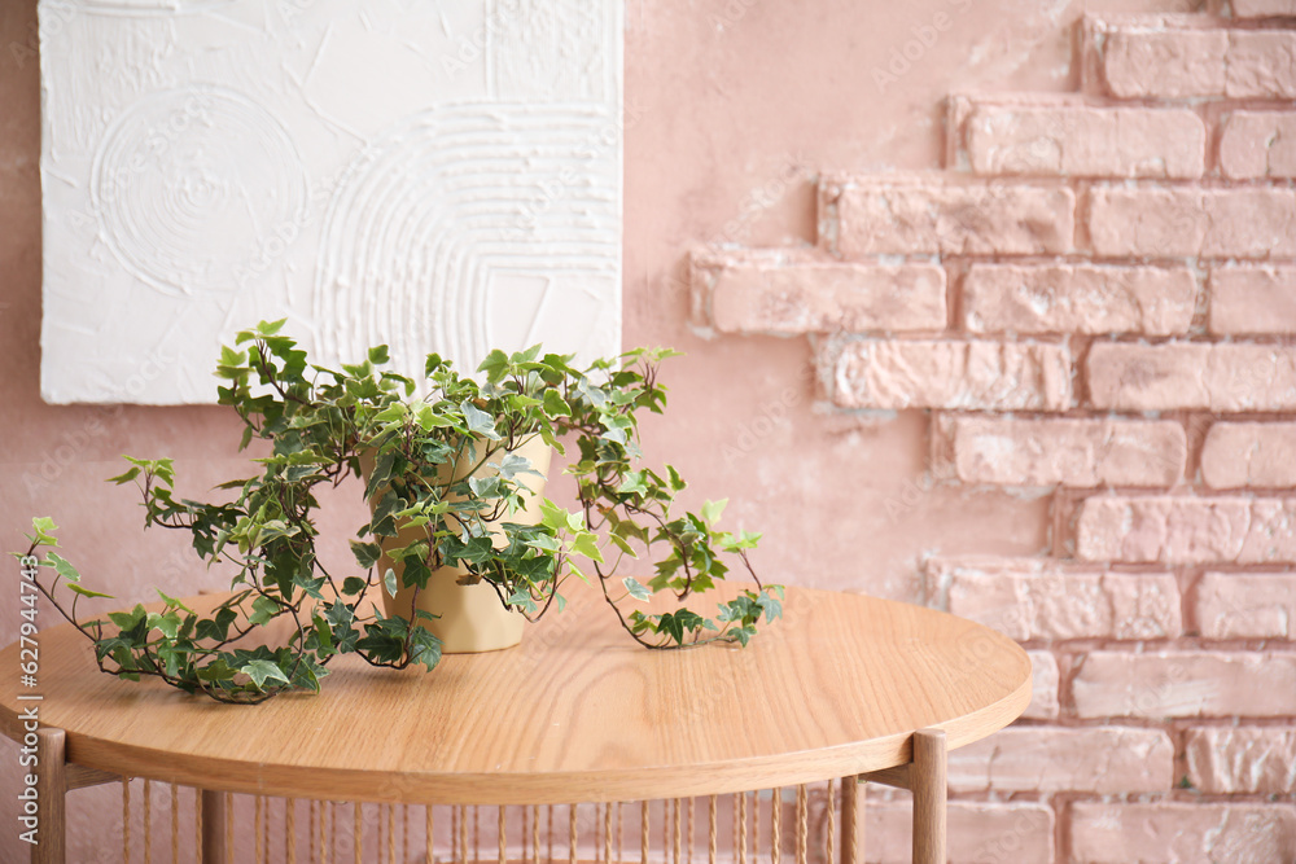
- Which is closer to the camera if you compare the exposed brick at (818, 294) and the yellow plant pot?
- The yellow plant pot
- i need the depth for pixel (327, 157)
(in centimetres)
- 121 cm
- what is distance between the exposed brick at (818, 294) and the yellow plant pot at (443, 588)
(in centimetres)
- 52 cm
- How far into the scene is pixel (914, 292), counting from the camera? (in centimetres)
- 123 cm
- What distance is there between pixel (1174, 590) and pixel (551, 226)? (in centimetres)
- 65 cm
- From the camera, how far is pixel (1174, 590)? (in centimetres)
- 125 cm
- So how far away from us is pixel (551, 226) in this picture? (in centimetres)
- 122 cm
